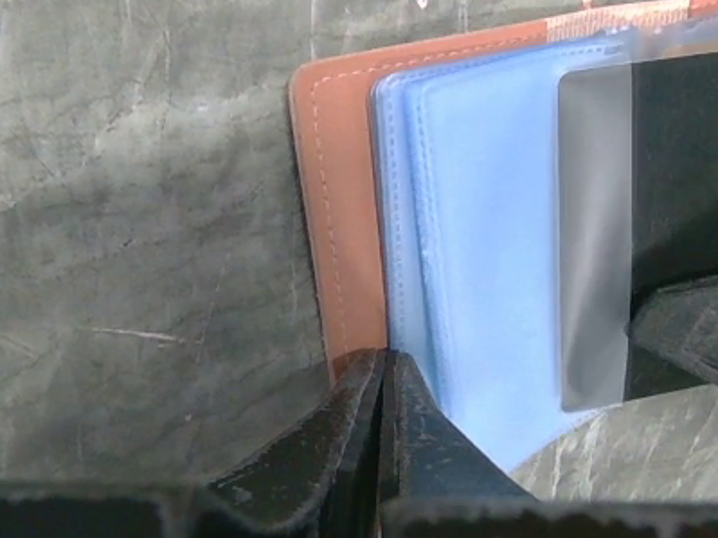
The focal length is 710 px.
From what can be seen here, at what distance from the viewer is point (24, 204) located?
11.3cm

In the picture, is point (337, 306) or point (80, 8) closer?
point (80, 8)

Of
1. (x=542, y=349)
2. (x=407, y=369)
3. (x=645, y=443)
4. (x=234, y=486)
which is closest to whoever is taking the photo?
(x=234, y=486)

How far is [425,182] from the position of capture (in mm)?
133

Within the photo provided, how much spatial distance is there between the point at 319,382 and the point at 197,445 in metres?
0.027

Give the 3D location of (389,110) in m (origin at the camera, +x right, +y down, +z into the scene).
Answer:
(0.006, -0.029, 0.129)

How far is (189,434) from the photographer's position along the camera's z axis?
13.9 cm

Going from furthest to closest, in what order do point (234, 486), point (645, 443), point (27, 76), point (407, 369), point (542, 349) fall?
1. point (645, 443)
2. point (542, 349)
3. point (407, 369)
4. point (27, 76)
5. point (234, 486)

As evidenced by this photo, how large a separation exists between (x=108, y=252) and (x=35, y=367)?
0.023 metres

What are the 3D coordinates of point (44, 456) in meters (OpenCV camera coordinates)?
(-0.055, 0.033, 0.127)

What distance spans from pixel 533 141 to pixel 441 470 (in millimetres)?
83

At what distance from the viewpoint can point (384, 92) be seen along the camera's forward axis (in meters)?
0.128

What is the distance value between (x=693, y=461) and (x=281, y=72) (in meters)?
0.202

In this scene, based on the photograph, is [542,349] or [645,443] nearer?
[542,349]

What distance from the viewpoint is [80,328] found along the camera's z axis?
0.123m

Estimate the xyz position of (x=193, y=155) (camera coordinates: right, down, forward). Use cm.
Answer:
(-2.8, -1.9, 12.3)

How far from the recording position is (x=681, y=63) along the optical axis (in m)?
0.148

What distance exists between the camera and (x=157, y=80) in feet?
0.381

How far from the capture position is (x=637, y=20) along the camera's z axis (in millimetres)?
156

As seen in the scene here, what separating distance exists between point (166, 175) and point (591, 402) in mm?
117

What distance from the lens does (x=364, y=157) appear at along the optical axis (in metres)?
0.134

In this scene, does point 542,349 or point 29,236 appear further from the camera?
point 542,349

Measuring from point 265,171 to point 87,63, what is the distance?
0.034 metres
